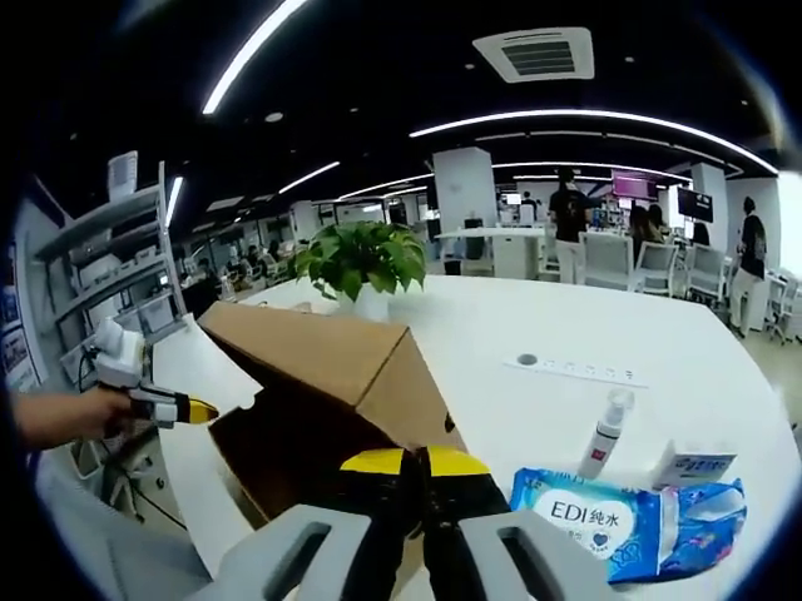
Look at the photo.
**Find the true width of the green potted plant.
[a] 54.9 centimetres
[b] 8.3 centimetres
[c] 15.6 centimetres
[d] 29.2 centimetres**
d

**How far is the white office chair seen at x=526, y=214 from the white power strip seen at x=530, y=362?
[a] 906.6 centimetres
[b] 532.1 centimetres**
b

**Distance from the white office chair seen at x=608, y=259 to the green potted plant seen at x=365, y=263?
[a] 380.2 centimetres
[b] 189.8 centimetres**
b

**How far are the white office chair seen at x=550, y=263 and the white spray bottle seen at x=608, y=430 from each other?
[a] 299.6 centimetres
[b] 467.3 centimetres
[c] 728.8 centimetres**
a

